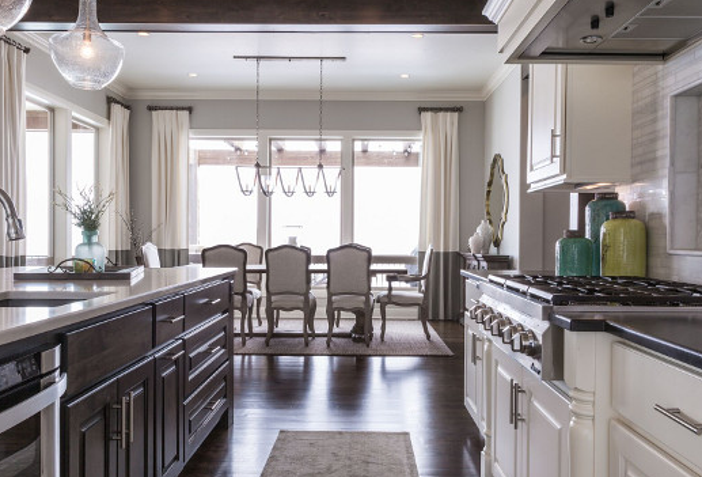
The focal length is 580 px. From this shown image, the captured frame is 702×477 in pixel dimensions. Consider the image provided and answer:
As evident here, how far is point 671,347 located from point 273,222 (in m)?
6.85

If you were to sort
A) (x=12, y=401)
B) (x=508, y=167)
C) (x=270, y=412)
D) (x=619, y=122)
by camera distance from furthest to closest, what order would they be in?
(x=508, y=167)
(x=270, y=412)
(x=619, y=122)
(x=12, y=401)

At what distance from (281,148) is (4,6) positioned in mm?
5632

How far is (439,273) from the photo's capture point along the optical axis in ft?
24.4

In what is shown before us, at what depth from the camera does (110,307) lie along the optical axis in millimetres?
1627

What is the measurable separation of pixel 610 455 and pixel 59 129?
6.11 metres

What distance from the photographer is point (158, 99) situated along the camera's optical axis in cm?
750

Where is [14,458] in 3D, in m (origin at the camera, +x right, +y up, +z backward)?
(-0.71, -0.46, -1.20)

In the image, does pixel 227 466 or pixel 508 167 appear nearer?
pixel 227 466

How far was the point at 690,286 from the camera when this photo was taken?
1.96 metres

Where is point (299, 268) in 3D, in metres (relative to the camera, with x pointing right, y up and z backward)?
(-0.49, -0.28, -5.51)

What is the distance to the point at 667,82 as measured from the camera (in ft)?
7.64

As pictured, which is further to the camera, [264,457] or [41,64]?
[41,64]

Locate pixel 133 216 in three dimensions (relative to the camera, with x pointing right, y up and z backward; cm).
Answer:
(-281, 28, -744)

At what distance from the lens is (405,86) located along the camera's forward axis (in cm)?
719

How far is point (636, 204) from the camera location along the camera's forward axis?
8.48ft

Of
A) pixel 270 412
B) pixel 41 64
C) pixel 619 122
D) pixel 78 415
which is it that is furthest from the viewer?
pixel 41 64

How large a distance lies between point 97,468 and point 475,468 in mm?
1746

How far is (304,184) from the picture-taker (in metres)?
7.21

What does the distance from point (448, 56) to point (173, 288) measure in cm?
463

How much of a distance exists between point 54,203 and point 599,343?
5704mm

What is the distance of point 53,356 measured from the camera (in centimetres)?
133

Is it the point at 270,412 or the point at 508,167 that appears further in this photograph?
the point at 508,167
